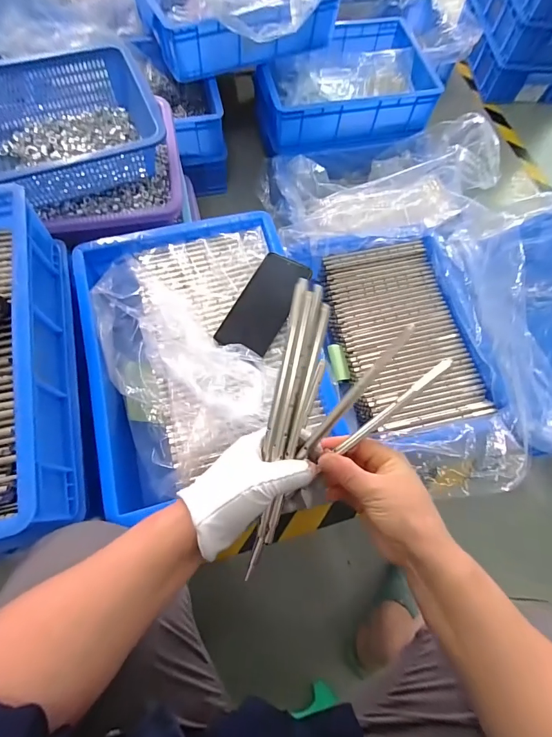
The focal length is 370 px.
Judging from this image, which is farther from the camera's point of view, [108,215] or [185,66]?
[185,66]

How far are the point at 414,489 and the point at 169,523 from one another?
19.1cm

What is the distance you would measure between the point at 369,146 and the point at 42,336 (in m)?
0.898

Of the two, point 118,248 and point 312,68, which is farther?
point 312,68

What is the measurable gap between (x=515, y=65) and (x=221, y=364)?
4.293 feet

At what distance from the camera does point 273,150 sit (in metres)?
0.950

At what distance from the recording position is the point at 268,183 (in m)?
0.933

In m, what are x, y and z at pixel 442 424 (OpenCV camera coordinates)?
(0.259, 0.088, 0.582)

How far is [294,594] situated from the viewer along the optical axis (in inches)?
31.97

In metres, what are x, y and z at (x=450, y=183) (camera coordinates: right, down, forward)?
(0.369, -0.391, 0.793)

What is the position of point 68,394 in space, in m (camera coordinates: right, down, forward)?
(-0.260, 0.033, 0.469)

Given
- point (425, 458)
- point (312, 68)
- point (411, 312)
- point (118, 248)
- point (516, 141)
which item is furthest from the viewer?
point (516, 141)

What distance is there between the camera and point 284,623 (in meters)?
0.785

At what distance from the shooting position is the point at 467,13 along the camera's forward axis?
1225 mm

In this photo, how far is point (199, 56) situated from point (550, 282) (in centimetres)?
88.0

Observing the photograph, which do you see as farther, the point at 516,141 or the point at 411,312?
the point at 516,141

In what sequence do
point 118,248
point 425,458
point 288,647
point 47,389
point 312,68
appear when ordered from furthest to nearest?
point 312,68 → point 288,647 → point 118,248 → point 425,458 → point 47,389

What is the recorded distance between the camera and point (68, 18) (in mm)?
780

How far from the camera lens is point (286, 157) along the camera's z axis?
0.898 metres

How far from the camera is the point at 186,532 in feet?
0.883

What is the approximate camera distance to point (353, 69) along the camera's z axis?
37.72 inches

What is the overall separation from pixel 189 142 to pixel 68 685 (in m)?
0.951

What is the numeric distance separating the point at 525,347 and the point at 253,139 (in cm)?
94.4
